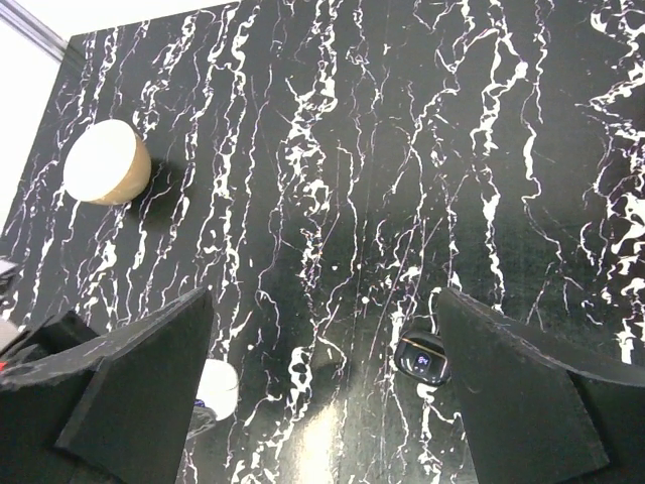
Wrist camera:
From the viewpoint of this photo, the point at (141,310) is 49.1 centimeters away.
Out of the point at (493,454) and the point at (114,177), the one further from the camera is the point at (114,177).
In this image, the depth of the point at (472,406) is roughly 11.3 centimeters.
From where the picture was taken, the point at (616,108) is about 38.2 centimeters away.
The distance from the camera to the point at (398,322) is 38.9 centimeters.
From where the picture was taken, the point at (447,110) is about 43.8 centimeters away.
